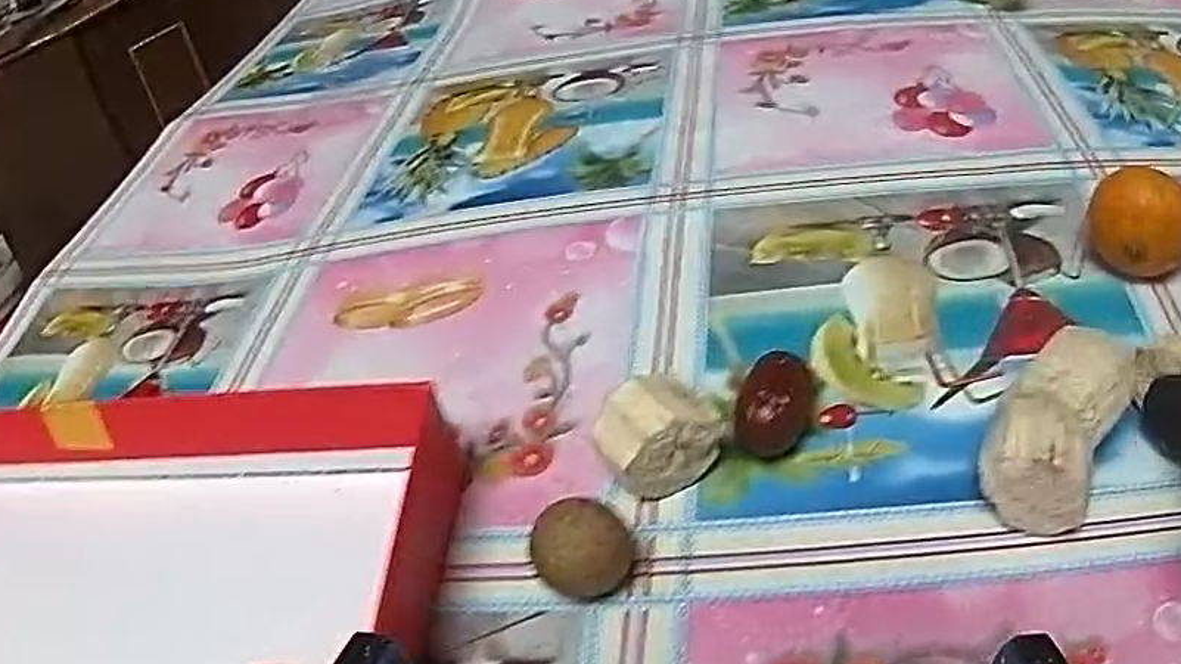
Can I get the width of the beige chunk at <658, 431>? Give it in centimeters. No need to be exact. 3 cm
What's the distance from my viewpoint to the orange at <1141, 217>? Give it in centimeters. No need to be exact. 22 cm
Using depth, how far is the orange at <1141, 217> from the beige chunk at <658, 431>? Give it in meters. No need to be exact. 0.14 m
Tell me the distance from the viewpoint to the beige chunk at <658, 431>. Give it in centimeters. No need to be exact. 20 cm
